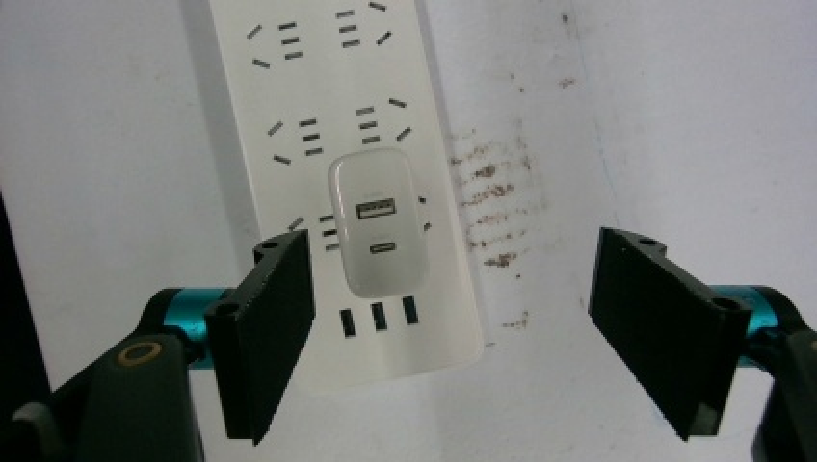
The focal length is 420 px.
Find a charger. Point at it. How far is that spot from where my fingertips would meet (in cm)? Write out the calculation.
Where the fingertips would meet: at (441, 254), depth ≈ 11.2 cm
Charger: at (378, 224), depth ≈ 18.3 cm
Ahead = object depth - fingertip depth = 18.3 - 11.2 = 7.1 cm
Right of the fingertips ≈ -2.2 cm
Down from the fingertips ≈ -0.9 cm
Total distance = sqrt(ahead^2 + right^2 + down^2) = sqrt(7.1^2 + (-2.2)^2 + (-0.9)^2) = 7.5 cm
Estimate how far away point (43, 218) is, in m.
0.210
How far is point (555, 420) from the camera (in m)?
0.215
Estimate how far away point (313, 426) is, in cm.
21.5
